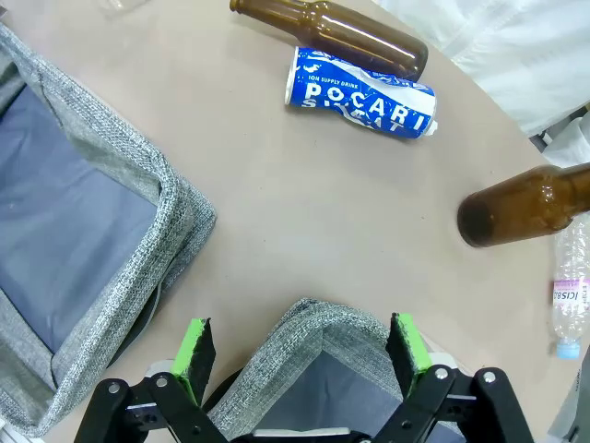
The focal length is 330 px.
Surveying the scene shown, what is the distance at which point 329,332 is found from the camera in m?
0.248

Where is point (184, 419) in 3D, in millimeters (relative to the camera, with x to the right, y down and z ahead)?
(-29, 50, 74)

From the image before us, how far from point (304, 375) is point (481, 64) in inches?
15.06

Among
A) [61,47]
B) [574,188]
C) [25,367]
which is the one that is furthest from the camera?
[61,47]

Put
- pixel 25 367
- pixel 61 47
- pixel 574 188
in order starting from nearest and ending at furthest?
pixel 574 188 < pixel 25 367 < pixel 61 47

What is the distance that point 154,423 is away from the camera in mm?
84

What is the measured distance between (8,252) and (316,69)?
0.318 meters

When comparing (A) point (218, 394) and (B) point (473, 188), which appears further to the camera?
(B) point (473, 188)

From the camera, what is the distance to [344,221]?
27.9 centimetres

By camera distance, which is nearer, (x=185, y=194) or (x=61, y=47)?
(x=185, y=194)

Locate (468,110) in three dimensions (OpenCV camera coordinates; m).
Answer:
(0.195, -0.133, 0.321)

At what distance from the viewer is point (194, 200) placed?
255 millimetres

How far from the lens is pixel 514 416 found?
6.5 centimetres

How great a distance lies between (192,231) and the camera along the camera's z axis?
0.249 metres

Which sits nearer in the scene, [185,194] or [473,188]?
[185,194]

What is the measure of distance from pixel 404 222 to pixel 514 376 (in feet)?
0.727

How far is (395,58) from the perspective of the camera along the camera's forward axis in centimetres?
27.0

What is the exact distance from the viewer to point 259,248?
0.867 feet

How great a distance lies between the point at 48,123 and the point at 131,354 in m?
0.231

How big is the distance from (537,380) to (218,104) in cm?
46.2

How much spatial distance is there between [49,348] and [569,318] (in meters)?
0.534

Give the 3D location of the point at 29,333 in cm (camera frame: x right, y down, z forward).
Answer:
(-23.3, 9.2, 21.3)

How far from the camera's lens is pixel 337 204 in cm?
28.0
